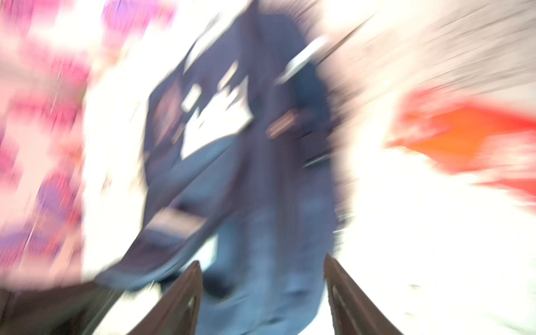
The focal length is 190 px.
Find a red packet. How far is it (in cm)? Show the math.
Position in the image: (477, 136)
Endpoints: (460, 172), (484, 102)
Span in pixels = √((484 − 460)² + (172 − 102)²) = 74 px
Physical span ≈ 7.3 cm
Depth = focal length × physical span / span in pixels = 190 × 7.3 / 74 = 18.7 cm
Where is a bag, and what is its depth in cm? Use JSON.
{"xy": [274, 287], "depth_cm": 16.8}
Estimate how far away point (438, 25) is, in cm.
22.0
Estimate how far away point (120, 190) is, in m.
0.497
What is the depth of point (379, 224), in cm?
23.2
